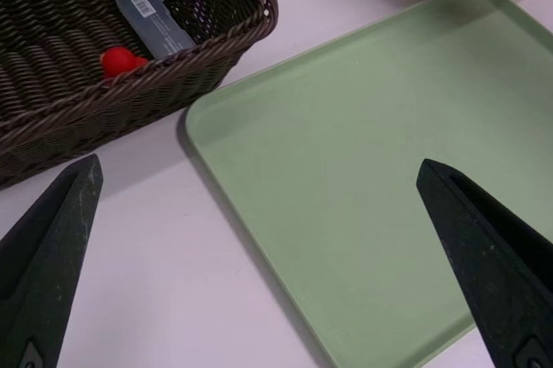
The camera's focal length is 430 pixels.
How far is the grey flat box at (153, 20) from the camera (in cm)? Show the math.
Physical size ≈ 3.7 cm
Opposite edges: (137, 34), (167, 10)
Size in pixels = √((167 − 137)² + (34 − 10)²) = 38 px
Depth = focal length × physical size ÷ size in pixels = 430 × 3.7 ÷ 38 = 41.9 cm
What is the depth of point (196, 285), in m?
0.315
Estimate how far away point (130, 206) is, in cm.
34.4
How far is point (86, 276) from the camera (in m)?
0.317
